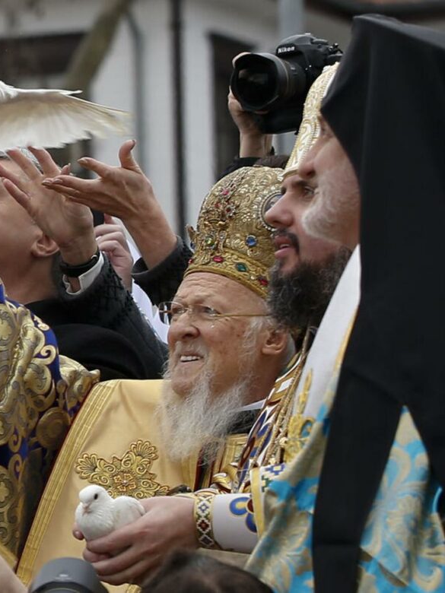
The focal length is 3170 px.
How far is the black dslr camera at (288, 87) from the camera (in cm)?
883.7
